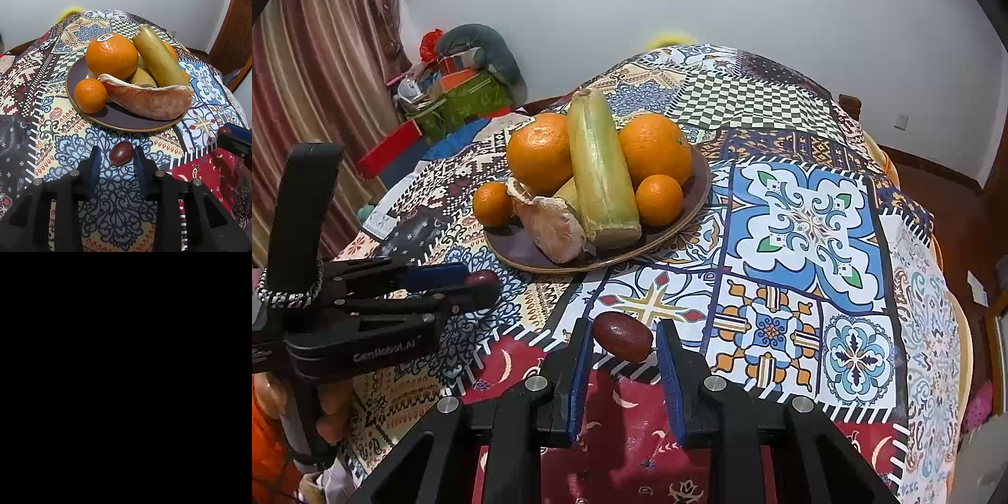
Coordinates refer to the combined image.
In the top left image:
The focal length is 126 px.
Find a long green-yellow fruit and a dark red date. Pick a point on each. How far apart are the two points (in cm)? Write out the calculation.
Long green-yellow fruit: pixel (158, 55), depth ≈ 12.9 cm
Dark red date: pixel (121, 152), depth ≈ 11.6 cm
Difference across the image ≈ 11.4 cm
Depth difference = 12.9 - 11.6 = 1.3 cm
Straight-line distance = √(difference across the image² + depth difference²) = √(11.4² + 1.3²) = 11.5 cm
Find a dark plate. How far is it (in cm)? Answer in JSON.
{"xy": [124, 123], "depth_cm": 13.6}
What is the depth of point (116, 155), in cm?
11.5
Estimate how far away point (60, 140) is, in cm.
12.5
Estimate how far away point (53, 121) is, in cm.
13.4
